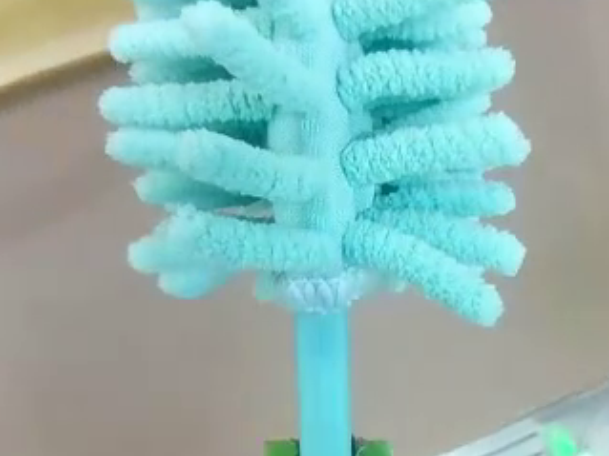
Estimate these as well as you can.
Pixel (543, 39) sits 0.642 m from the camera.
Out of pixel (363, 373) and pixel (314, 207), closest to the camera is pixel (314, 207).
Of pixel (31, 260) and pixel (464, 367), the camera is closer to pixel (31, 260).
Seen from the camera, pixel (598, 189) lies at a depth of 0.663 m.
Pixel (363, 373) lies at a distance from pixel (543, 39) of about 0.368 m.
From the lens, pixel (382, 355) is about 0.620 m away.
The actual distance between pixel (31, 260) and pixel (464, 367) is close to 0.405 m.
